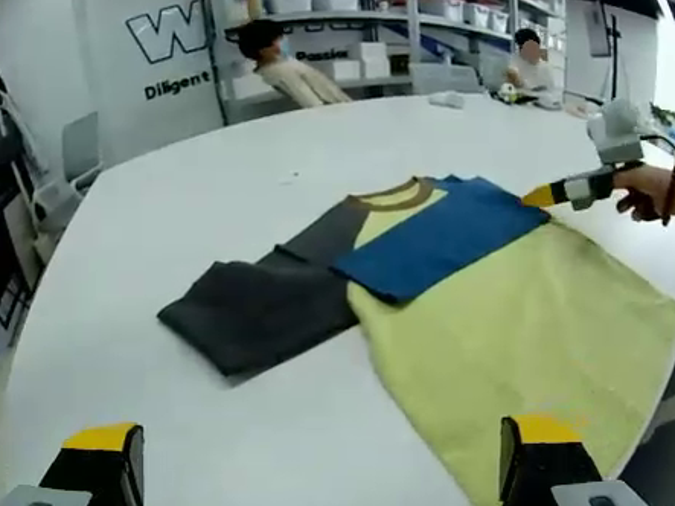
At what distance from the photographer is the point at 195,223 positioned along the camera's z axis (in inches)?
17.48

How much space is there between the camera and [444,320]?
26.4 centimetres

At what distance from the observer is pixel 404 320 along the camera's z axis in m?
0.267

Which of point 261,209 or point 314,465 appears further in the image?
point 261,209

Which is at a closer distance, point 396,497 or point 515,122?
point 396,497

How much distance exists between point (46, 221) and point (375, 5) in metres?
3.237

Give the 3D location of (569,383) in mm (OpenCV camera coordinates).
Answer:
(190, 99, 196)

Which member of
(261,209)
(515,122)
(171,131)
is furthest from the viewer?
(171,131)

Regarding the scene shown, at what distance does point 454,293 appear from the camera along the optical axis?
290 millimetres

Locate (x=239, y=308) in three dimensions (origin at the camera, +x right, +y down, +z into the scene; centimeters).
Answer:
(-8.9, 5.0, 28.3)

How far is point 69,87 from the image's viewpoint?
1436 millimetres

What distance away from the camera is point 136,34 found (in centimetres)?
168.8

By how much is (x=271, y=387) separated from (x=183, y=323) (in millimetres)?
110

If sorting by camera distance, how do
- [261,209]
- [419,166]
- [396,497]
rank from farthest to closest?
[419,166]
[261,209]
[396,497]

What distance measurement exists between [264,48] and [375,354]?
164.8 cm

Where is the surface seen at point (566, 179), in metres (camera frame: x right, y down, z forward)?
(0.286, -0.098, 0.323)

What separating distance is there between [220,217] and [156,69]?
93.00 inches

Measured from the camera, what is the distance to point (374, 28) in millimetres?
2535

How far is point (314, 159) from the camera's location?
610mm

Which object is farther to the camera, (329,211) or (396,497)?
(329,211)

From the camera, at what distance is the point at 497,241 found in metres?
0.348

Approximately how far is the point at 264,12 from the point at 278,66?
723 mm

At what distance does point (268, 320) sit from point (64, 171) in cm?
223.0
